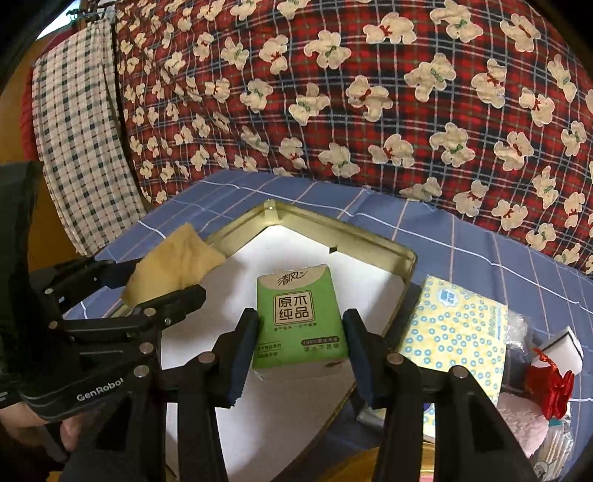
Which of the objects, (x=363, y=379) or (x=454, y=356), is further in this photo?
(x=454, y=356)

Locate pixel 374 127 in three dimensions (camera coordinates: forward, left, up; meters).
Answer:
(0.301, -0.117, 0.200)

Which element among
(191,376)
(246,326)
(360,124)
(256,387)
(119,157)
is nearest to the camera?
(191,376)

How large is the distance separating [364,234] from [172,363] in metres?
0.229

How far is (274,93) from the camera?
329mm

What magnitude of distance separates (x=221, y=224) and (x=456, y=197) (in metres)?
0.393

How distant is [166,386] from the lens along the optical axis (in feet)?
0.203

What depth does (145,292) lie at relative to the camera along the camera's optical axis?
0.396 ft

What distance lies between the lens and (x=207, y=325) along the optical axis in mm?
201

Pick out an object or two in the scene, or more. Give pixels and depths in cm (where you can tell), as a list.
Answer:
- red knot ornament (556, 389)
- green tissue pack (300, 319): 11.5 cm
- yellow dotted tissue pack (456, 330): 12.9 cm
- white block (563, 347)

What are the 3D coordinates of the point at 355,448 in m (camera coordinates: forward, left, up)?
(0.119, -0.041, -0.141)

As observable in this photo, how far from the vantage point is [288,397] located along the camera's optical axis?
14.9cm

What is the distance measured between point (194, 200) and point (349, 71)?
0.369 m

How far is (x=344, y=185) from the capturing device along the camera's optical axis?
1.344ft

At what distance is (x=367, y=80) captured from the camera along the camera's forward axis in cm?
24.9

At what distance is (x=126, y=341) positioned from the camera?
0.085 m

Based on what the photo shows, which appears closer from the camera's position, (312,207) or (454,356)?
(454,356)

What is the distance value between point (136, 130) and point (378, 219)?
842 millimetres
